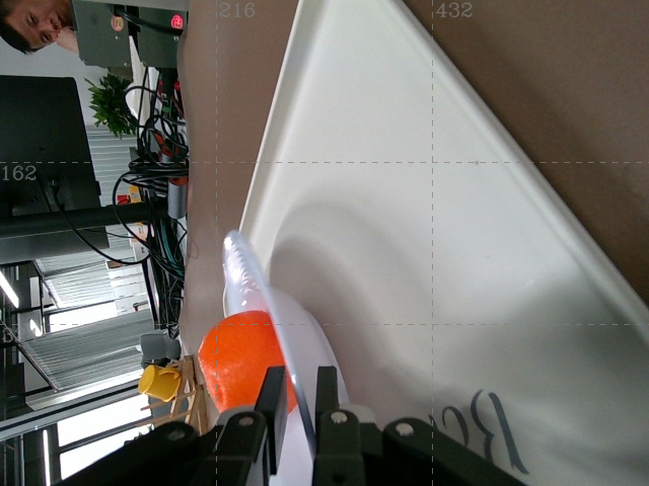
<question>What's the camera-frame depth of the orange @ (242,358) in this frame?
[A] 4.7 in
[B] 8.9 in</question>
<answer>[B]</answer>
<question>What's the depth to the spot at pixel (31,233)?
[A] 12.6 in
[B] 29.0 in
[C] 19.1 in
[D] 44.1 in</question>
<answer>[B]</answer>
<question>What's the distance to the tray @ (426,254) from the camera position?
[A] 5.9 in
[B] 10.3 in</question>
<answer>[A]</answer>
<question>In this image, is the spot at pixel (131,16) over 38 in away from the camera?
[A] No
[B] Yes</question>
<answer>[A]</answer>
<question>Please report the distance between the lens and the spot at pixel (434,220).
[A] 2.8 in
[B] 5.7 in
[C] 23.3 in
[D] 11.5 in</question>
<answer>[B]</answer>
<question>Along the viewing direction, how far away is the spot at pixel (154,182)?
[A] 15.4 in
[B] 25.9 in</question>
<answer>[B]</answer>
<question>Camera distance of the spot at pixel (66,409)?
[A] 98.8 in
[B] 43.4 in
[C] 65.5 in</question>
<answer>[B]</answer>
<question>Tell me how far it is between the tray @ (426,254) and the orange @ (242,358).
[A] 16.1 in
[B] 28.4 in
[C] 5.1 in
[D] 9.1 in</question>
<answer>[C]</answer>
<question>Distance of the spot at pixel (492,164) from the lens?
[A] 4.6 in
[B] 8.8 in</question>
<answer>[A]</answer>
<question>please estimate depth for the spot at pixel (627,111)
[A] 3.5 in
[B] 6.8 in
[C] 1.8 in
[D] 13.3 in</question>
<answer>[A]</answer>
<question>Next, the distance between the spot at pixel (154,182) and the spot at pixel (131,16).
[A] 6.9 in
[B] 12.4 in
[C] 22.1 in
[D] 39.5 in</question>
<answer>[B]</answer>
